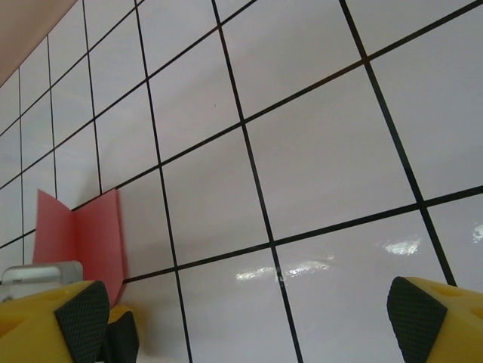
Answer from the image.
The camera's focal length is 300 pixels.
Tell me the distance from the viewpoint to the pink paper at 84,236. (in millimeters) roughly 349 mm
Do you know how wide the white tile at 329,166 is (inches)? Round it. roughly 4 in
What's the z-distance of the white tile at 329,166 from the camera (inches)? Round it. roughly 8 in
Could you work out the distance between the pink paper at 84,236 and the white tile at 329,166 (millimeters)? roughly 294 mm
